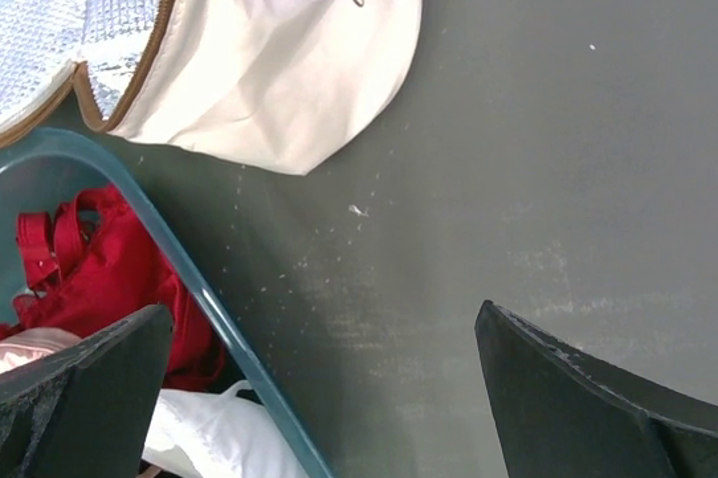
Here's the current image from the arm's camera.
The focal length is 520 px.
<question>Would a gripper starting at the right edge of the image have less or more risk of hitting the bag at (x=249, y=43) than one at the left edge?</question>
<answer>less</answer>
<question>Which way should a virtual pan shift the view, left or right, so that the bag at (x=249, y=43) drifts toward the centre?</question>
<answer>left</answer>
